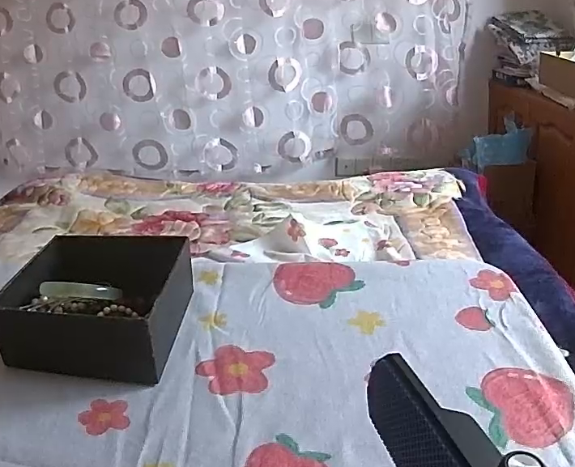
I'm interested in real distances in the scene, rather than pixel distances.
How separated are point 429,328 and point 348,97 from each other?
1.87 metres

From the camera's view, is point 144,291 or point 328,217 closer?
point 144,291

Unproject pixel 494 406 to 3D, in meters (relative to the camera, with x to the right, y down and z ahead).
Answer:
(0.145, 0.113, 0.302)

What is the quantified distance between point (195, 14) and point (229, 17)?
14.5cm

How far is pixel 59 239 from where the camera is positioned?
41.5 cm

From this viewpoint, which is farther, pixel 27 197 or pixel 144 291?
pixel 27 197

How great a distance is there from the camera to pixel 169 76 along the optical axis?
6.707 ft

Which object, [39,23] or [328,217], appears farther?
[39,23]

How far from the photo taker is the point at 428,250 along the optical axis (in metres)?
1.09

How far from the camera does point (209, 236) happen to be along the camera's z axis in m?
1.19

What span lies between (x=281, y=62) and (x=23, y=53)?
1.17 m

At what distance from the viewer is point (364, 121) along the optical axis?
2162 millimetres

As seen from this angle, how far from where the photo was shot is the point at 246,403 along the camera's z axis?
314 millimetres

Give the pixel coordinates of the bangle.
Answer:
[80, 289]

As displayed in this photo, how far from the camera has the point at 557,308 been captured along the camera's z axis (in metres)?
0.86

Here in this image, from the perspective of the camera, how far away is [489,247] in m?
1.11

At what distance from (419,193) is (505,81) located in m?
1.07

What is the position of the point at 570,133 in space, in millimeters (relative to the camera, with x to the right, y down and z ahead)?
(1022, -328, 1536)
